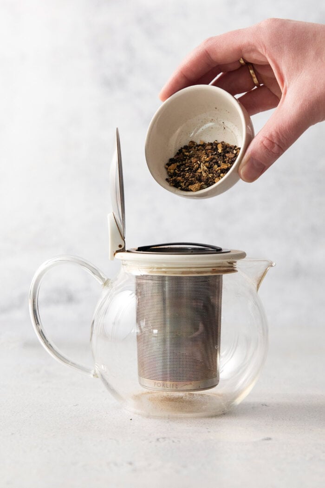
Okay, and how long is the gold ring? Tell me briefly.
Answer: About 2.2 centimetres.
In this image, is the glass teapot narrower than 5.7 centimetres?
Answer: no
i need the depth for the gold ring
Tell me briefly.
Answer: Close to 63.8 centimetres.
The white ceramic bowl width? Tell me briefly.
Answer: 6.7 centimetres
Give an estimate of the distance between the white ceramic bowl @ (x=197, y=127) and the gold ring @ (x=251, y=71). Tell me briefly.
Answer: Just about 7.2 centimetres.
